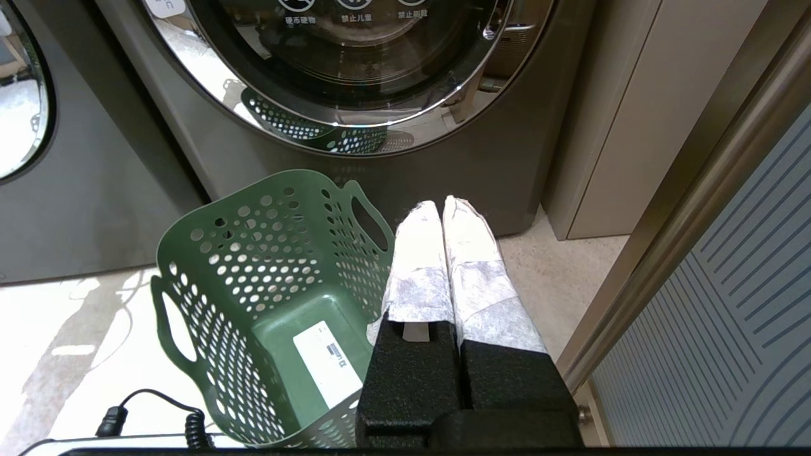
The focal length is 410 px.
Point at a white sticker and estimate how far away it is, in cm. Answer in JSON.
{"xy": [327, 365], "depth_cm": 73.9}
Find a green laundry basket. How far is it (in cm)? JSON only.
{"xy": [274, 266], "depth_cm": 74.3}
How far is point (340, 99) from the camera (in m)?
0.601
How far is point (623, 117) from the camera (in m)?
0.638
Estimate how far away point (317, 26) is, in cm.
52.2
